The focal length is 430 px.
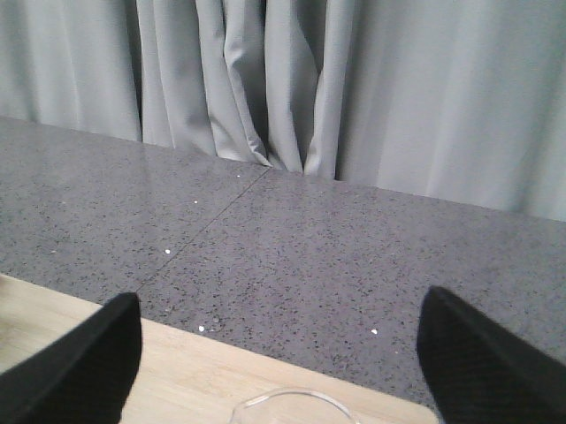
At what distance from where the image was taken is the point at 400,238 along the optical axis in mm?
421

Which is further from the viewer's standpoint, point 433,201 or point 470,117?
point 433,201

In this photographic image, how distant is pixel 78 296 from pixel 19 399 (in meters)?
0.276

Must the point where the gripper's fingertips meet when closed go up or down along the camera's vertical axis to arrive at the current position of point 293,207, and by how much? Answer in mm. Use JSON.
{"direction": "up", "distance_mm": 27}

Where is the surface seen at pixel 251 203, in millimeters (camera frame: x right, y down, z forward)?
(-38, 1, 471)

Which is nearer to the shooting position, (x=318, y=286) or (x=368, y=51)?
(x=318, y=286)

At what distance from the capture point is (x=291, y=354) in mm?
278

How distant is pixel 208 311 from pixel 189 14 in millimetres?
382

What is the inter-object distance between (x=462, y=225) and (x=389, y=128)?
0.492ft

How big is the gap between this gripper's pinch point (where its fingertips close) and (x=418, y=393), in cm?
17.8

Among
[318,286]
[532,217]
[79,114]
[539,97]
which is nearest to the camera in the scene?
[318,286]

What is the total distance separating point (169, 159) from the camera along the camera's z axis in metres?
0.569

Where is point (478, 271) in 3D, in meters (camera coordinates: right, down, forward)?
(0.166, 0.060, 0.377)

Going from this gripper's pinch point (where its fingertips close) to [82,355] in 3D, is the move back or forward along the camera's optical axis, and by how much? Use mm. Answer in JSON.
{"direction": "back", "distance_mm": 34}

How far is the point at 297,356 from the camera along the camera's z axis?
0.277 meters

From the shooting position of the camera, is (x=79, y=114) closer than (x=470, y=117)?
No

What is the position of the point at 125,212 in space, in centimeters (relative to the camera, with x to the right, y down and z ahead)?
(-16.2, 1.0, 43.5)

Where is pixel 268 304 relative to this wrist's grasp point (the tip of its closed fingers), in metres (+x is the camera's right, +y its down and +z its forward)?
(-0.014, 0.044, 0.204)

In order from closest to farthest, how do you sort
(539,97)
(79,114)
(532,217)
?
(539,97), (532,217), (79,114)

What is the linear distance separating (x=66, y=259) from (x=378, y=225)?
0.945 feet

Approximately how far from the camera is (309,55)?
19.58 inches

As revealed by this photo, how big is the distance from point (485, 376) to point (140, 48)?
607mm

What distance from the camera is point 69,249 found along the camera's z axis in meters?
0.372

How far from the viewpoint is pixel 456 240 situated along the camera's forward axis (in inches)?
16.66

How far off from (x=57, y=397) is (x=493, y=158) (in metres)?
0.490

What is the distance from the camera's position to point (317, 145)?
1.730 ft

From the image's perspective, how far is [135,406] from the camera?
0.218 meters
